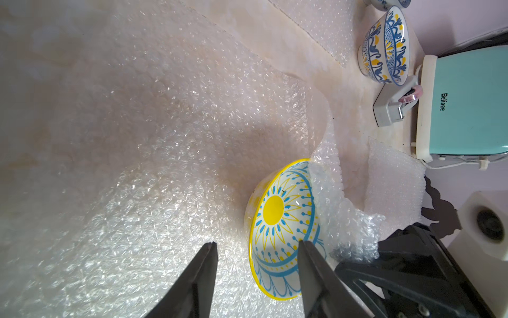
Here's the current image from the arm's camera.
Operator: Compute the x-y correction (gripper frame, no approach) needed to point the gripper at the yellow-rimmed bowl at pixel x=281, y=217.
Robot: Shift 2.9 centimeters right and 6.1 centimeters down.
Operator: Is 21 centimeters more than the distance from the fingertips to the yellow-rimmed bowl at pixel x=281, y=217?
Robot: yes
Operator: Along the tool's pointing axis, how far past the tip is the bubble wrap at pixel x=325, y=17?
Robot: 25.9 centimeters ahead.
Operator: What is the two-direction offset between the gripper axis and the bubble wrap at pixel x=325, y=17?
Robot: The gripper should go 10.4 centimeters right and 14.0 centimeters up.
